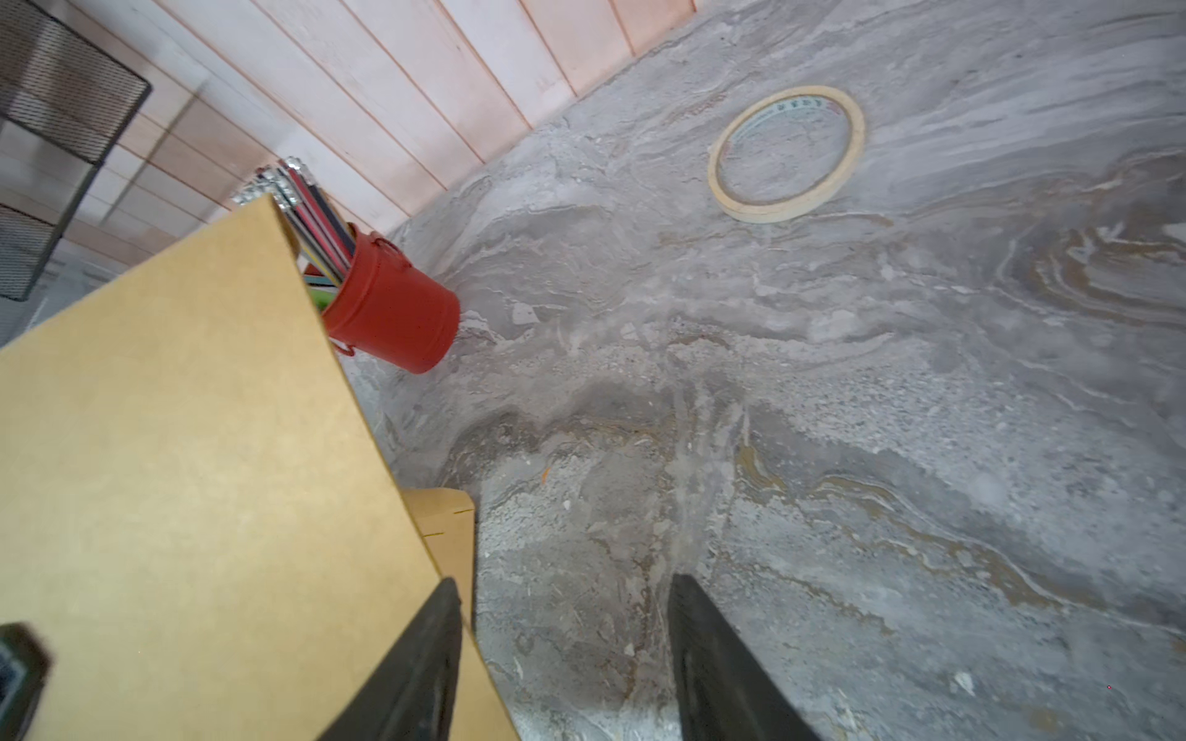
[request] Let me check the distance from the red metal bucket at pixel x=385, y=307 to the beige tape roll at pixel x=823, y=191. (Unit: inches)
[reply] 13.4 inches
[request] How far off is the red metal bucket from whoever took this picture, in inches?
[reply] 14.3 inches
